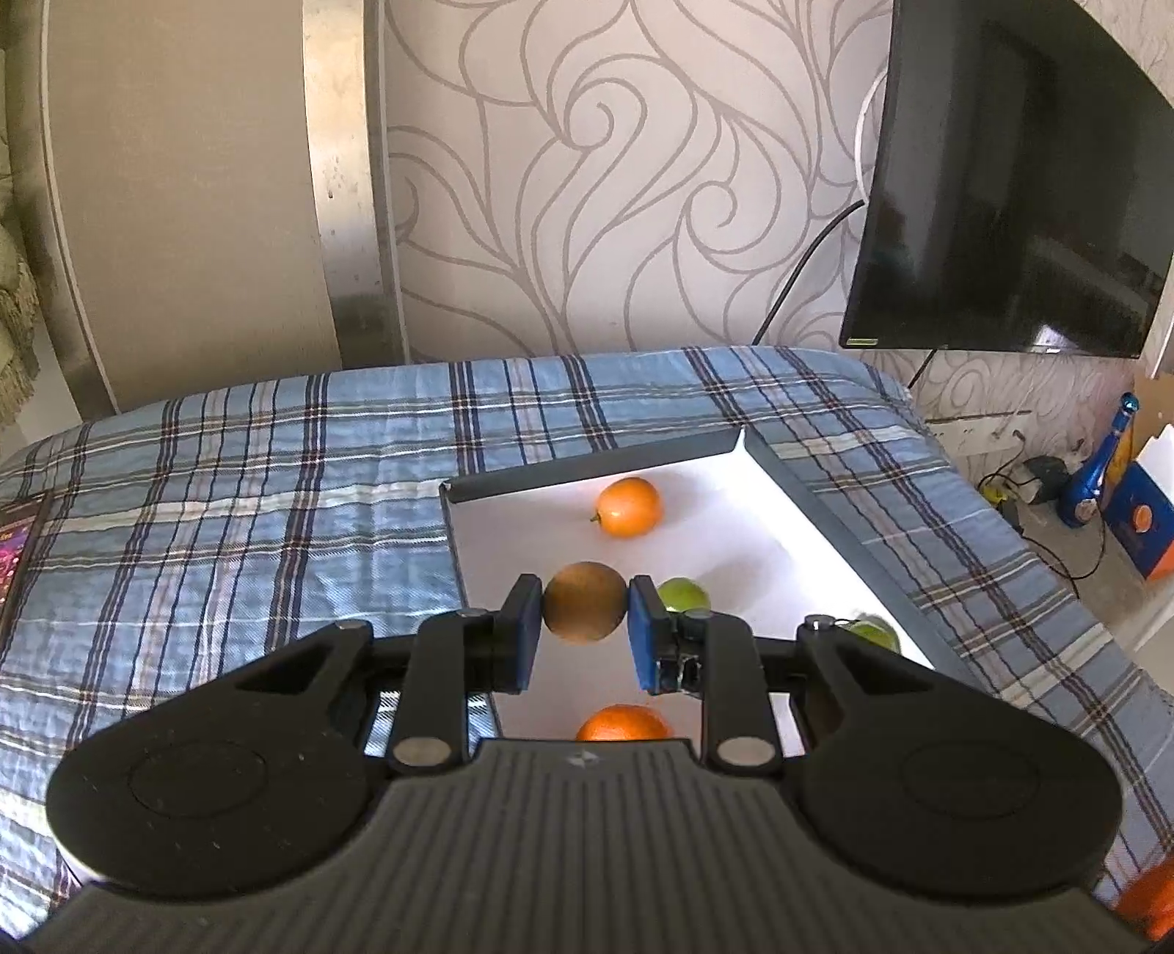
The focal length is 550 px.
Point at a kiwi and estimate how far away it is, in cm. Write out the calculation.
Location: (585, 601)
Opposite edges: (584, 561), (584, 643)
Apparent size = 643 - 561 = 82 px
True size ~ 2.2 cm
Depth = focal length * true size / apparent size = 550 * 2.2 / 82 = 14.8 cm
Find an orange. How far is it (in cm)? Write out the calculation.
Location: (629, 508)
Opposite edges: (603, 530), (653, 486)
Apparent size = sqrt((653 - 603)**2 + (530 - 486)**2) = 67 px
True size ~ 3.3 cm
Depth = focal length * true size / apparent size = 550 * 3.3 / 67 = 27.1 cm
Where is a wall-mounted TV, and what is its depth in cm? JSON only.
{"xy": [1021, 223], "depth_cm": 46.9}
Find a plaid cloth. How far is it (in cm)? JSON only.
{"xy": [218, 525], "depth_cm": 28.2}
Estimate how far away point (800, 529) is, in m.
0.27
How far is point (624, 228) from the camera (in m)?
0.50
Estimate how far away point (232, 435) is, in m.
0.33
